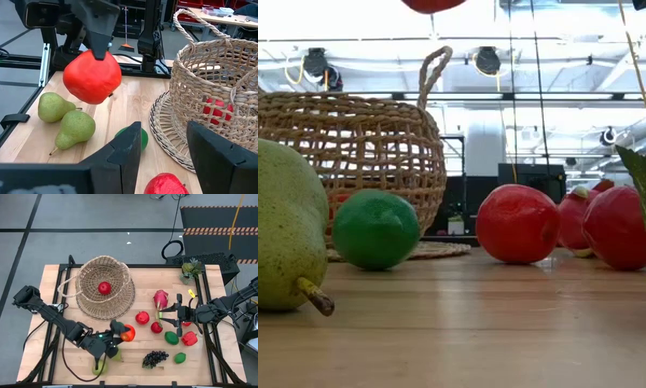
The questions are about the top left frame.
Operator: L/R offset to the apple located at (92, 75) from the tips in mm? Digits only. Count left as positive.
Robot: 76
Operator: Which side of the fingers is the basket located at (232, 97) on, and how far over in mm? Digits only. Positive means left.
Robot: -142
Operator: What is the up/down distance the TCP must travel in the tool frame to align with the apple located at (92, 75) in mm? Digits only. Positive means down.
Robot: -7
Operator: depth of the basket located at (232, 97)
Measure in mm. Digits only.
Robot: 308
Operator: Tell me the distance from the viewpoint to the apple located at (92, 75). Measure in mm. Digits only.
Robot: 208
